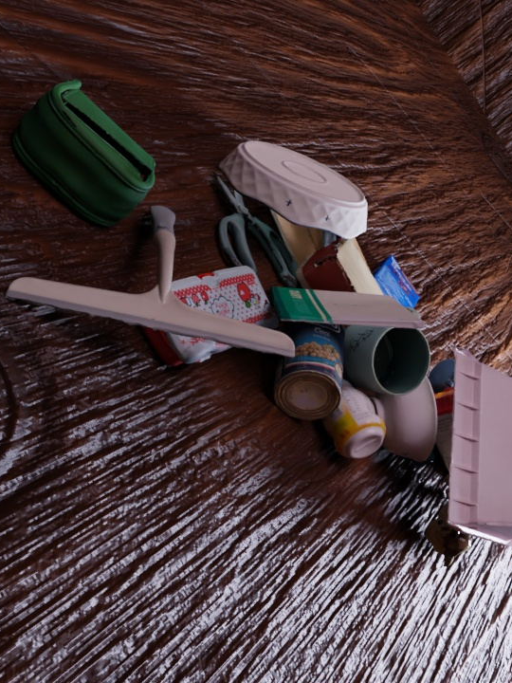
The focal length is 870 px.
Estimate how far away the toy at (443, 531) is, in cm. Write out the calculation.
Edges: (437, 512), (465, 551)
Real size ≈ 6.2 cm
Size in pixels = √((465 − 437)² + (551 − 512)²) = 48 px
Distance from the camera = focal length × real size ÷ size in pixels = 870 × 6.2 ÷ 48 = 112.4 cm
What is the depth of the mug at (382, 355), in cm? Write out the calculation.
Edges: (344, 358), (430, 358)
Real size ≈ 10.3 cm
Size in pixels = 430 − 344 = 86 px
Distance from the camera = focal length × real size ÷ size in pixels = 870 × 10.3 ÷ 86 = 104.2 cm
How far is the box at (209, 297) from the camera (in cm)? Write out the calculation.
Edges: (148, 340), (262, 286)
Real size ≈ 13.1 cm
Size in pixels = √((262 − 148)² + (340 − 286)²) = 126 px
Distance from the camera = focal length × real size ÷ size in pixels = 870 × 13.1 ÷ 126 = 90.5 cm
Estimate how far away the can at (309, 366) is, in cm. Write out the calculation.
Edges: (309, 323), (309, 420)
Real size ≈ 10.9 cm
Size in pixels = 420 − 323 = 97 px
Distance from the camera = focal length × real size ÷ size in pixels = 870 × 10.9 ÷ 97 = 97.8 cm
